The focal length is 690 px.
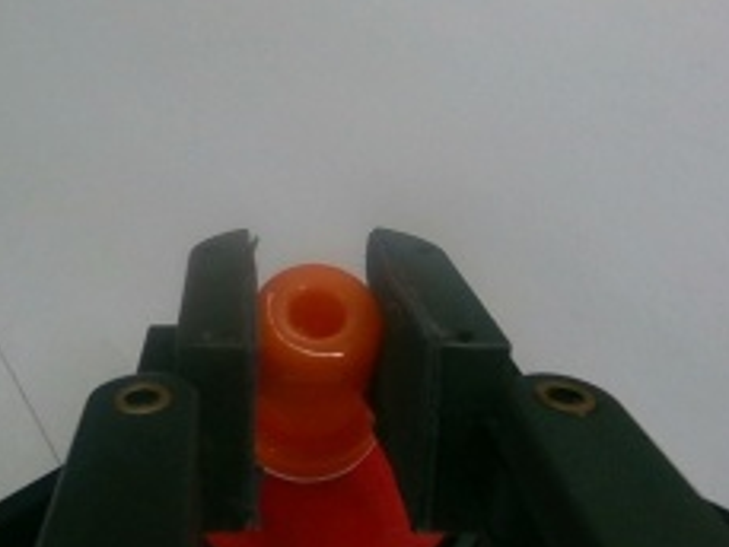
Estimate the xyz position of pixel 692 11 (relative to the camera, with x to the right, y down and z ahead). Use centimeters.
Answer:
(11.6, -9.4, 26.6)

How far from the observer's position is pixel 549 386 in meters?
0.076

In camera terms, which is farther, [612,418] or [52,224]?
[52,224]

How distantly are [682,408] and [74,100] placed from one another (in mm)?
188

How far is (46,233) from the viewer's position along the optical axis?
0.174 meters

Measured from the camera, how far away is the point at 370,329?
0.307 feet

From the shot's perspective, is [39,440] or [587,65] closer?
[39,440]

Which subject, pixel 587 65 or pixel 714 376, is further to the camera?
pixel 587 65

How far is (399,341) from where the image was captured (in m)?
0.087

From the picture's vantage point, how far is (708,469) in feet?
0.494

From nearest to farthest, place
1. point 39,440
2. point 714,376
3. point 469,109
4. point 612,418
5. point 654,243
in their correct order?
point 612,418
point 39,440
point 714,376
point 654,243
point 469,109

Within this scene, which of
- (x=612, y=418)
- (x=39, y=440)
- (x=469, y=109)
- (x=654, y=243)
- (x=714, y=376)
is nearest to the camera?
(x=612, y=418)

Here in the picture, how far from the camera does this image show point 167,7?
24.8cm

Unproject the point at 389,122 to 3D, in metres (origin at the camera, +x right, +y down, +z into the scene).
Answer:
(0.007, -0.046, 0.214)

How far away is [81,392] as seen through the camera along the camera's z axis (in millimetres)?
146

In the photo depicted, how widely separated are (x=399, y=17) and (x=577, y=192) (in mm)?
99

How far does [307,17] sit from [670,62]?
0.402ft

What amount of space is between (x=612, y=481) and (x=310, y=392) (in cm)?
4.0

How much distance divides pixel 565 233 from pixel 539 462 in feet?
0.429

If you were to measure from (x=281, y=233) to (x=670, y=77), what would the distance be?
0.464ft

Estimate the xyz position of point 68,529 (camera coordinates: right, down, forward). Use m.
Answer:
(-0.023, 0.020, 0.050)

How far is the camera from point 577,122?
8.64 inches

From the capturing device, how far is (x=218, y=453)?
75mm
